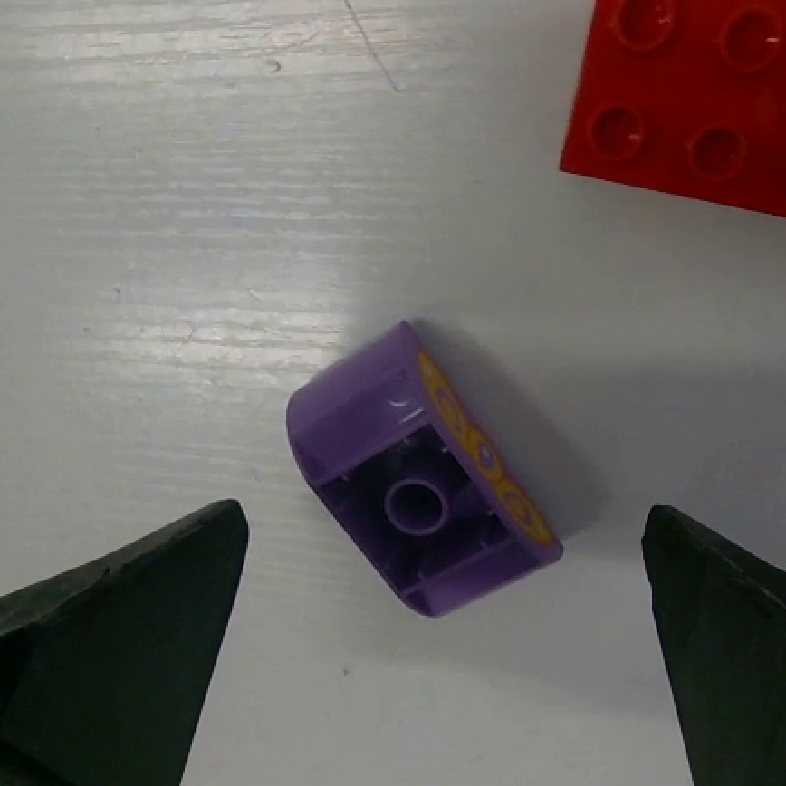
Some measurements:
Question: Robot self-check: advance 2 centimeters in gripper direction; still short of the purple lego? Return a boolean.
Answer: False

Question: Lateral shift needed to align the end effector with the purple lego?
Answer: Left 1.0 centimeters

